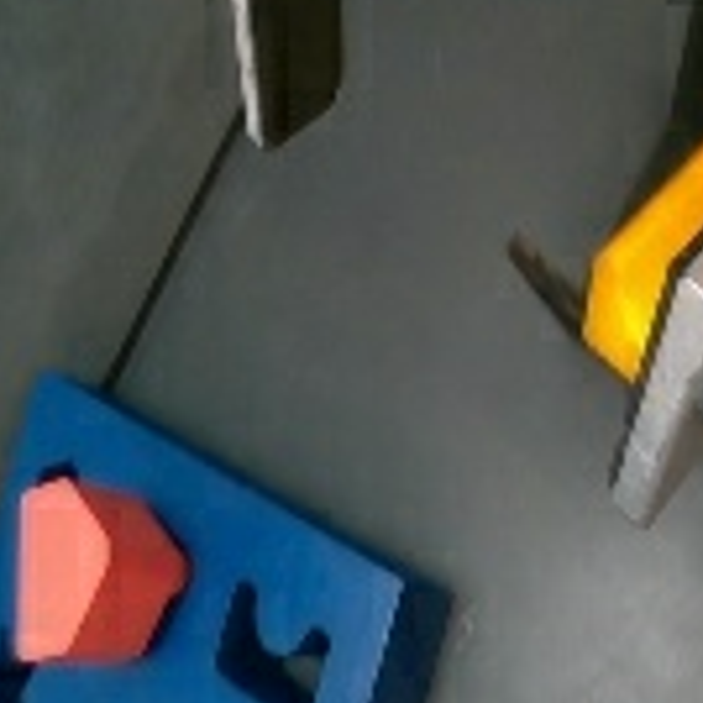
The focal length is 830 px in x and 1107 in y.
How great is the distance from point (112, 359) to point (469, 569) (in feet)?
0.75

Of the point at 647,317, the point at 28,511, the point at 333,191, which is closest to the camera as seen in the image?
the point at 647,317

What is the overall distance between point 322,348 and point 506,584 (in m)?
0.13

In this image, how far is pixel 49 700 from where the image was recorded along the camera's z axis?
0.39 meters

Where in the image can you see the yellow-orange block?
[695, 217]

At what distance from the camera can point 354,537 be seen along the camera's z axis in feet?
1.23

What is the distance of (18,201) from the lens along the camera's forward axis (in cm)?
44.5

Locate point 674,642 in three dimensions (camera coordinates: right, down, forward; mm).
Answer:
(122, 82, 299)

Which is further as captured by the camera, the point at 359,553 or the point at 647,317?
the point at 359,553

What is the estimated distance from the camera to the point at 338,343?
40.3 cm

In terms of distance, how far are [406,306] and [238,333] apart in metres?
0.10

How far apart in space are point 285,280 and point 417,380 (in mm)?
89

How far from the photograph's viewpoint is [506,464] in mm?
347

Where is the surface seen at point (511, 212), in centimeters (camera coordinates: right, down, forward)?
(7.2, -4.6, 36.9)

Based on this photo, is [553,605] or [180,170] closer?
[553,605]

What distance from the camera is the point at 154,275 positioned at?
46.4cm

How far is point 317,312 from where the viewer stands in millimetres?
412

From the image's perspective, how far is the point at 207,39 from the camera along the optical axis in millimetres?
446
